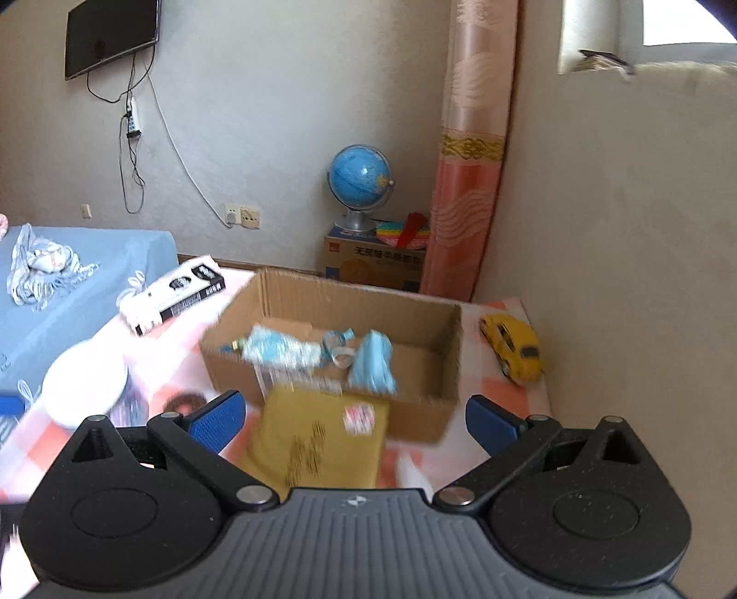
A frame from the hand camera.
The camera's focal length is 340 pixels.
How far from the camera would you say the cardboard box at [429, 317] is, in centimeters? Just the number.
36.3

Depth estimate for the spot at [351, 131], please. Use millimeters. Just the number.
1092

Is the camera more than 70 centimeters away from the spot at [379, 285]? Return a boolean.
True

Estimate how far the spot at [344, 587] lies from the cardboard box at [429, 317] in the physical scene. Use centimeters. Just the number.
34.0

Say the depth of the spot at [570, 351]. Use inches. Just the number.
12.4

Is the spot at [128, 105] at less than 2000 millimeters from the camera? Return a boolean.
True

